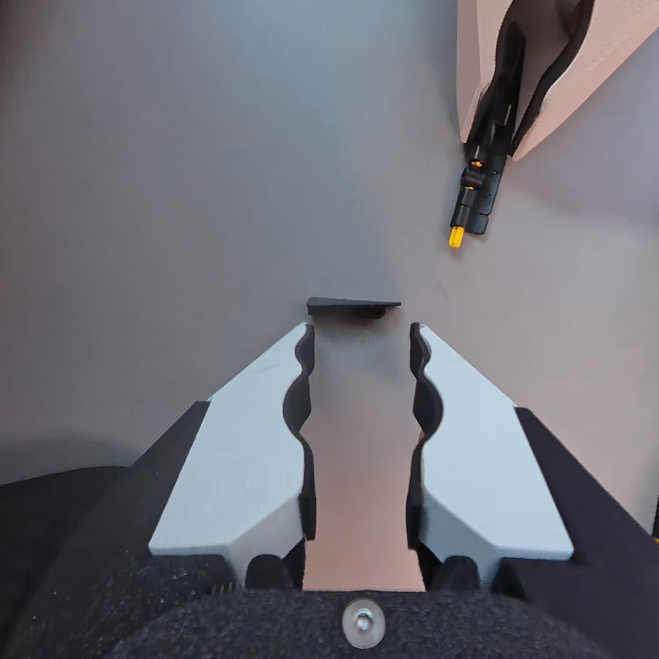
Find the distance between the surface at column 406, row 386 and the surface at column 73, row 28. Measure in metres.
0.193 metres
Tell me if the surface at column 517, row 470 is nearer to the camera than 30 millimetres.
no
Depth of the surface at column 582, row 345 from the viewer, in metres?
0.154 metres
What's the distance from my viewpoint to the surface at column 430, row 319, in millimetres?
161 millimetres
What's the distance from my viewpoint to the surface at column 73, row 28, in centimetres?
16.6 centimetres
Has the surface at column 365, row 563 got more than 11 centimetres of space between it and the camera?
yes
